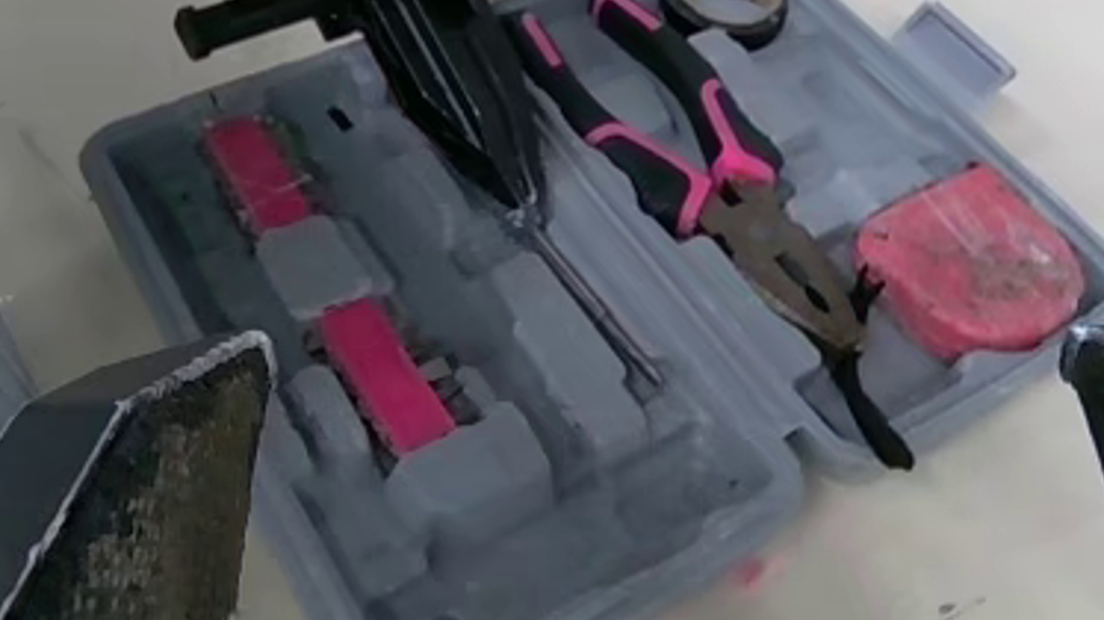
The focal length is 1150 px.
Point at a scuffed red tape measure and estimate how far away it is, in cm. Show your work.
Position in the image: (981, 276)
Edge pixels: (917, 192), (1027, 346)
Size in the image = sqrt((1027 - 917)**2 + (346 - 192)**2) = 189 px
True size ~ 5.6 cm
Depth = focal length * true size / size in the image = 1150 * 5.6 / 189 = 34.1 cm
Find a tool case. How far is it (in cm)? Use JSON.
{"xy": [461, 565], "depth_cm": 26.0}
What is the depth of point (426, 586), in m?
0.255
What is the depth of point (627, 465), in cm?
28.0
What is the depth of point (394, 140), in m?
0.338
